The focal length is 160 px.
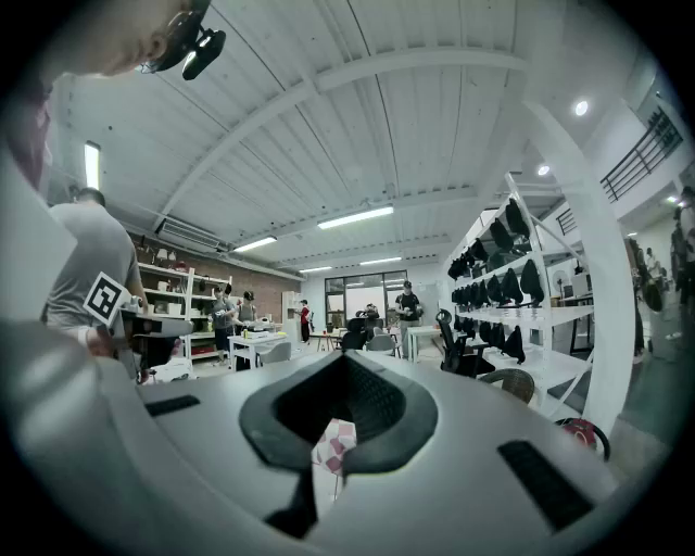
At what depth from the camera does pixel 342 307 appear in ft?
16.91

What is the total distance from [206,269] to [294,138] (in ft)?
12.99

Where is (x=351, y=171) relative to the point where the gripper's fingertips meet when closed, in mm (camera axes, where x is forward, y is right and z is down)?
(1465, 64, -1113)

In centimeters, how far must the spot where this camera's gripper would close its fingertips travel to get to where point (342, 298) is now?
517.1

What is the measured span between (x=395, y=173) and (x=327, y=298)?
4.25 metres

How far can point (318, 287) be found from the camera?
18.091 feet

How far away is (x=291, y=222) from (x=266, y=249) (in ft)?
5.71

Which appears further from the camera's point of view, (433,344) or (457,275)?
(433,344)

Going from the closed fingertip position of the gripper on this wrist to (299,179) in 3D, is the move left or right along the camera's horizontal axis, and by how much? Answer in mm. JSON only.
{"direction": "left", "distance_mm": 628}

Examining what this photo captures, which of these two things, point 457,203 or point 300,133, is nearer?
point 300,133

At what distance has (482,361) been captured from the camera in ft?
4.40

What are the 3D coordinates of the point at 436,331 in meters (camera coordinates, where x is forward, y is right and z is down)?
(2.495, 1.539, 1.035)

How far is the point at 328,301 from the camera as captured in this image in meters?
5.31

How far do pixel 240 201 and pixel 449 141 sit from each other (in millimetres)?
3036

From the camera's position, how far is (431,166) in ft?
5.83

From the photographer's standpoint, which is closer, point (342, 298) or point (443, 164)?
point (443, 164)

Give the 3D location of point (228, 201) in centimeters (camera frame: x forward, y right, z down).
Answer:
(222.8, -192.4, -114.7)

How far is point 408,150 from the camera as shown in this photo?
1.57m

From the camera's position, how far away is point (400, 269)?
206.48 inches

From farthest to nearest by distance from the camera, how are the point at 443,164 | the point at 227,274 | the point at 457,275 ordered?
the point at 227,274 > the point at 457,275 > the point at 443,164

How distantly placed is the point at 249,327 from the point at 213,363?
1679 millimetres

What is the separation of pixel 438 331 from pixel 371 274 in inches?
122.34

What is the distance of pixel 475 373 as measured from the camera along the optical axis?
1.29 m

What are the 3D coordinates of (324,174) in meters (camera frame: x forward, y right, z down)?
(1.952, -0.284, -1.272)

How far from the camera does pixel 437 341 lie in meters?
4.20

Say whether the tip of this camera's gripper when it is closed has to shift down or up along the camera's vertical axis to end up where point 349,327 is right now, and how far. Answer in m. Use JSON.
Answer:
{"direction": "down", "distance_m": 0.556}

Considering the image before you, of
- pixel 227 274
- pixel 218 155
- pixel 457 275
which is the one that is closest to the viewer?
pixel 218 155
